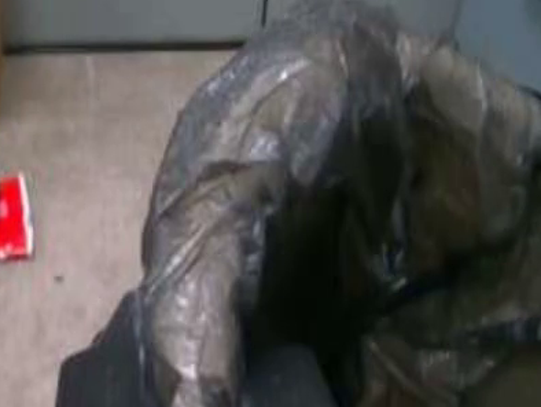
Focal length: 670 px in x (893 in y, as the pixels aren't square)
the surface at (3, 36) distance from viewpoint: 140 centimetres.
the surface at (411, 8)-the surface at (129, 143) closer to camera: The surface at (129, 143).
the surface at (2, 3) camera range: 135 centimetres.
